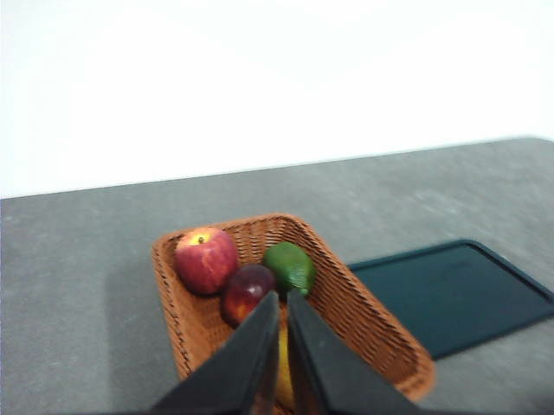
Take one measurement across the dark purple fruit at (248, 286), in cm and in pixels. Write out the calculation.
Real span ≈ 6.7 cm
Endpoints: (221, 315), (266, 268)
Span in pixels = √((266 - 221)² + (315 - 268)²) = 65 px
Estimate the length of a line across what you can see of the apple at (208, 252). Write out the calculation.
Real span ≈ 7.5 cm
Endpoints: (185, 285), (225, 231)
Span in pixels = √((225 - 185)² + (285 - 231)²) = 67 px
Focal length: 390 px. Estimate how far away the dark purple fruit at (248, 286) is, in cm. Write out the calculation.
Depth = focal length · real span / span in pixels = 390 · 6.7 / 65 = 40.2 cm
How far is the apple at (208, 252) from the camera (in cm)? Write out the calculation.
Depth = focal length · real span / span in pixels = 390 · 7.5 / 67 = 43.7 cm
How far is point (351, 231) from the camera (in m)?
0.624
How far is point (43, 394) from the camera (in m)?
0.355
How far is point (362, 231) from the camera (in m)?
0.625
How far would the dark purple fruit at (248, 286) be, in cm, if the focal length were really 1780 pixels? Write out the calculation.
Depth = focal length · real span / span in pixels = 1780 · 6.7 / 65 = 183.5 cm
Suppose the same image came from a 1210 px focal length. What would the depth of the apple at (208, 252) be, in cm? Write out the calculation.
Depth = focal length · real span / span in pixels = 1210 · 7.5 / 67 = 135.4 cm
